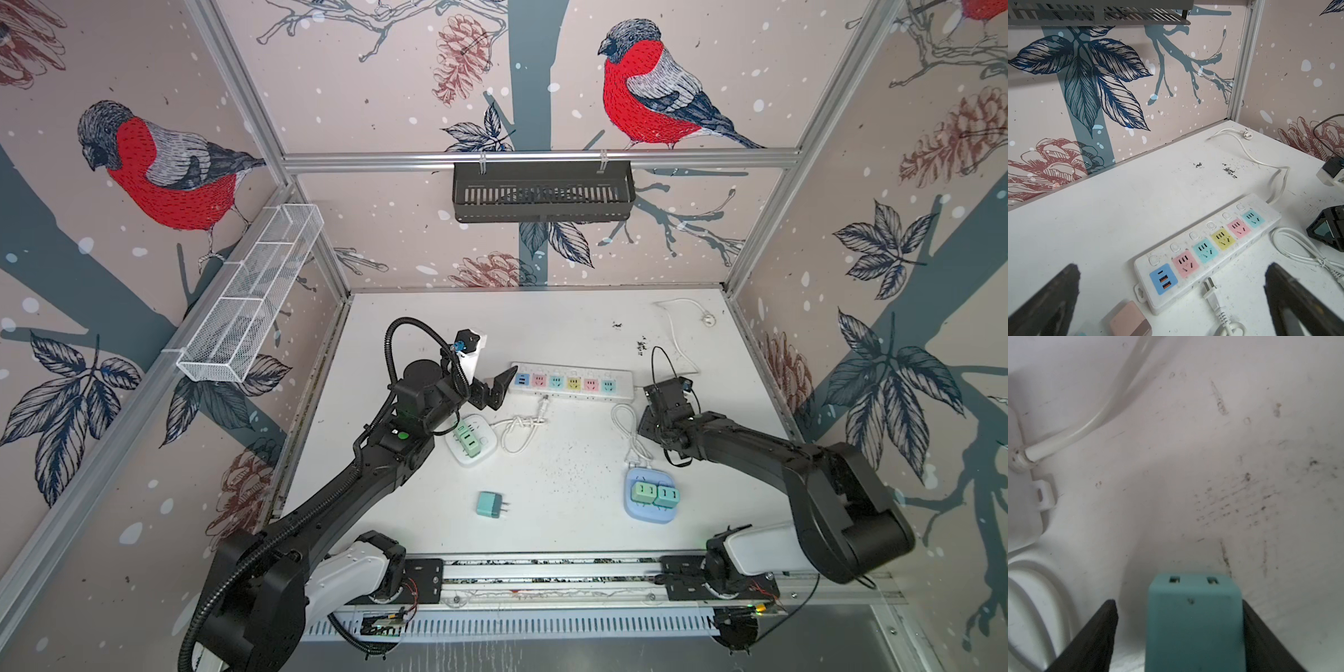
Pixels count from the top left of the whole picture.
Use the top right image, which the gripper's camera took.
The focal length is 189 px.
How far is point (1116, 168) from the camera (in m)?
0.550
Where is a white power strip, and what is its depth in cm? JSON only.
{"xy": [1205, 249], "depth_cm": 32.9}
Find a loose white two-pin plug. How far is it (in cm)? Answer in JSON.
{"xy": [1211, 291], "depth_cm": 28.5}
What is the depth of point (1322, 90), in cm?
58.0
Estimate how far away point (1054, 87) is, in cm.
42.4
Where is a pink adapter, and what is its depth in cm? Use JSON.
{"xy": [1130, 320], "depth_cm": 25.3}
